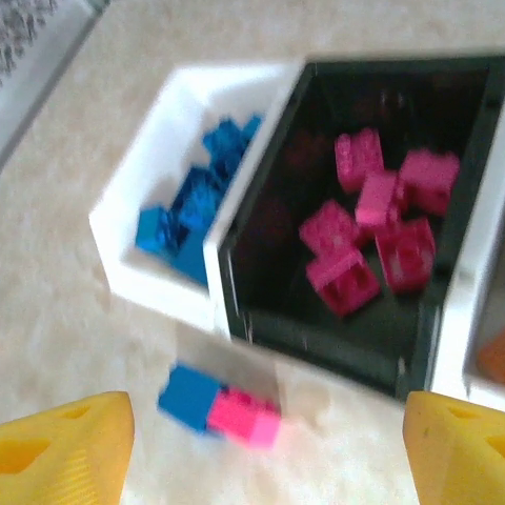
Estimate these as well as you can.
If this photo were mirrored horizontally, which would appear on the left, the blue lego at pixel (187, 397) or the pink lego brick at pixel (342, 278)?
The pink lego brick.
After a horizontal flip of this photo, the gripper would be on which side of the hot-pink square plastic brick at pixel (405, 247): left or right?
Right.
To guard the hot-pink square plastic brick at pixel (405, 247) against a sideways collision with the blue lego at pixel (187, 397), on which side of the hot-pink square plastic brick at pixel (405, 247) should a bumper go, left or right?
Left.
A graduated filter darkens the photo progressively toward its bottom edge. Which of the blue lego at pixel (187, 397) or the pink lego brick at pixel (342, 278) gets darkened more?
The blue lego.
